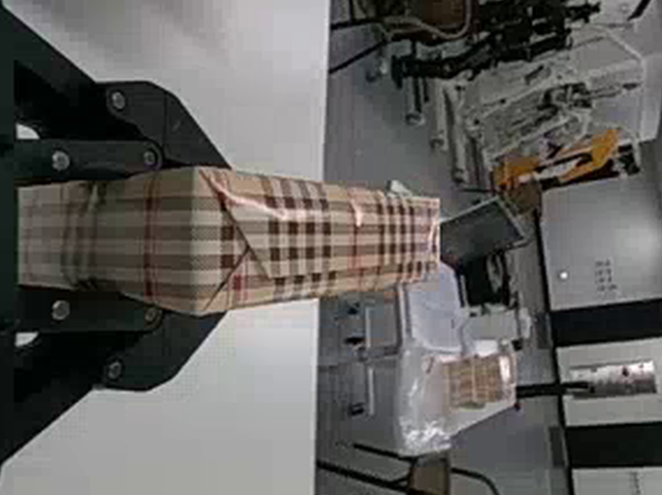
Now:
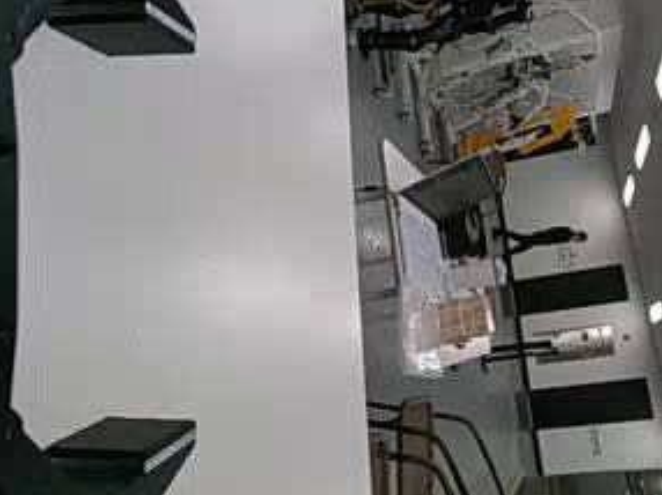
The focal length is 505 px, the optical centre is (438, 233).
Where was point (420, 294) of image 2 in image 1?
[425, 355]
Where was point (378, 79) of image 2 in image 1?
[411, 107]
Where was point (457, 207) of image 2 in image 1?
[479, 251]
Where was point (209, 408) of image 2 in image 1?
out of view
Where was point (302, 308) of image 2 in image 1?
[212, 442]
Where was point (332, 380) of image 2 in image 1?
out of view
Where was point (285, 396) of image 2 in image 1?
out of view
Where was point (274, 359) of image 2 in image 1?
out of view
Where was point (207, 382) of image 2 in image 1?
out of view
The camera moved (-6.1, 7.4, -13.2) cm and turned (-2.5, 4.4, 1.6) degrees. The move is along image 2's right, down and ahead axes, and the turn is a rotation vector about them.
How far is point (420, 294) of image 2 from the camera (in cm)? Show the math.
Match in image 1: (425, 355)
Lens distortion: small
With the camera's turn undone = (425, 355) rotated by (2.5, -4.4, -1.6) degrees = (389, 333)
Shift in y = 333 - 294 = 39 px
Pixels from centre = 333 - 233 = 100 px
Depth = (focal length * move down - pixels from centre * move ahead) / shift = (505 * 7.4 - 100 * (-13.2)) / 39 = (3737 - (-1320)) / 39 = 5057 / 39 = 129.7 cm
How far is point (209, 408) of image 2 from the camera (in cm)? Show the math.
Match in image 1: out of view, so can't triangulate
Depth ≈ 35.8 cm
